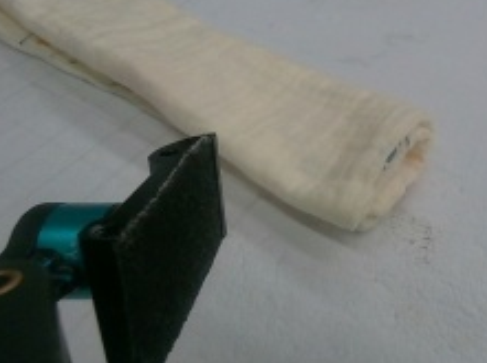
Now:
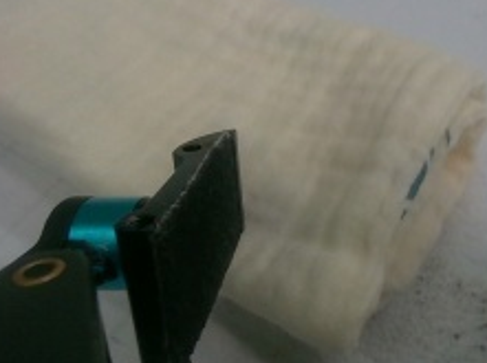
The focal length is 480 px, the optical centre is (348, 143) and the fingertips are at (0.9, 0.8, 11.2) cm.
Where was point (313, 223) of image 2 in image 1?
[338, 171]
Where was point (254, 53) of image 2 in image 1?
[301, 99]
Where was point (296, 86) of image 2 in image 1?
[328, 115]
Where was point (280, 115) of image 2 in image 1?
[319, 127]
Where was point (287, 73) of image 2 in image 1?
[323, 109]
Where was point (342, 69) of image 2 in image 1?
[354, 108]
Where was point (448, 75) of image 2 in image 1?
[410, 111]
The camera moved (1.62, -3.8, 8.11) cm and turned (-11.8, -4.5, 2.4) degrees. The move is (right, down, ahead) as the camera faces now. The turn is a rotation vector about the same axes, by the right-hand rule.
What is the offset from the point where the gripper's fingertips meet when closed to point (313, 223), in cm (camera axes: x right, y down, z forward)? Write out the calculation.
In image 1: (338, 171)
Lens distortion: small
Corrected for the turn = (338, 171) rotated by (11.8, 4.5, -2.4) degrees = (375, 71)
Disparity in y = 71 − 223 = -152 px
Pixels from centre = 71 − 143 = -72 px
Depth = (focal length × move down − pixels from centre × move ahead) / disparity = (480 × (-3.8) − (-72) × 8.11) / (-152) = (-1824 − (-583.92)) / (-152) = -1240.08 / (-152) = 8.2 cm
Right of the camera = (x − centre x) × depth / focal length = (313 − 348) × 8.2 / 480 = -0.6 cm
Down from the camera = (y − centre y) × depth / focal length = (223 − 143) × 8.2 / 480 = 1.4 cm
From the fingertips = (right, down, depth) − fingertips = (-0.6, 1.4, 8.2) − (0.9, 0.8, 11.2) = (-1.5, 0.6, -3.0) cm
If I closed now, would that point be between the fingertips? maybe
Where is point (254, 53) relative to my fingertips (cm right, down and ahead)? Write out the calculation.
In image 1: (301, 99)
Lens distortion: small
Corrected for the turn = (301, 99) rotated by (11.8, 4.5, -2.4) degrees = (334, -2)
Disparity in x = 334 − 254 = 80 px
Pixels from centre = 334 − 348 = -14 px
Depth = (focal length × move right − pixels from centre × move ahead) / disparity = (480 × 1.62 − (-14) × 8.11) / 80 = (777.6 − (-113.54)) / 80 = 891.14 / 80 = 11.1 cm
Right of the camera = (x − centre x) × depth / focal length = (254 − 348) × 11.1 / 480 = -2.2 cm
Down from the camera = (y − centre y) × depth / focal length = (53 − 143) × 11.1 / 480 = -2.1 cm
From the fingertips = (right, down, depth) − fingertips = (-2.2, -2.1, 11.1) − (0.9, 0.8, 11.2) = (-3.1, -2.9, -0.1) cm
If I closed now, would that point be between the fingertips? no
